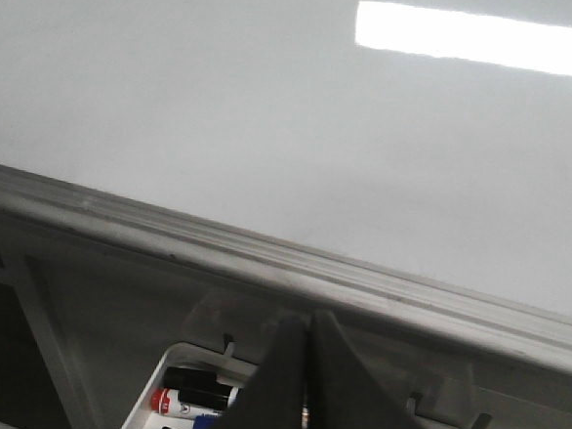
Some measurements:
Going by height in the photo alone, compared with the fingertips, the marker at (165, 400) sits lower.
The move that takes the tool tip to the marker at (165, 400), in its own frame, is 3 inches to the left, 5 inches down and 6 inches forward.
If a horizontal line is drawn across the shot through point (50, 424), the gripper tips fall above it.
